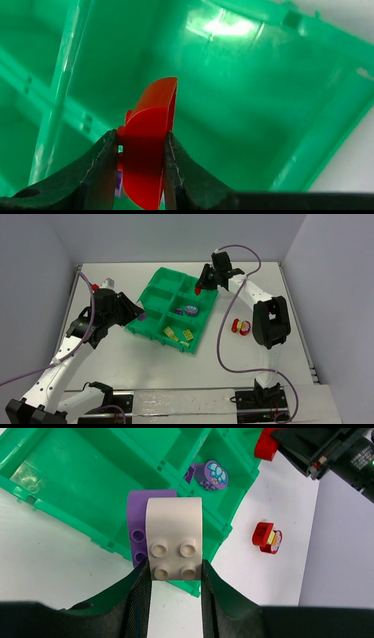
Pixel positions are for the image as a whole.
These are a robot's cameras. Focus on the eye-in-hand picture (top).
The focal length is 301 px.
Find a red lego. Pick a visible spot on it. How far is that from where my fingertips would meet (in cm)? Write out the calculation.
Where the fingertips would meet: pixel (140, 138), depth ≈ 14.9 cm
Red lego: pixel (147, 137), depth ≈ 13.5 cm
Forward = object depth - fingertip depth = 13.5 - 14.9 = -1.4 cm
Right of the fingertips ≈ 0.3 cm
Down from the fingertips ≈ -0.2 cm
Straight-line distance = sqrt(forward^2 + right^2 + down^2) = sqrt((-1.4)^2 + 0.3^2 + (-0.2)^2) = 1.4 cm
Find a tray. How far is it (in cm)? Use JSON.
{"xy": [268, 104], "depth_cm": 22.2}
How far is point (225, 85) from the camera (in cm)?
23.7
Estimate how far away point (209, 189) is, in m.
0.078
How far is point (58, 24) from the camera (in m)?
0.318
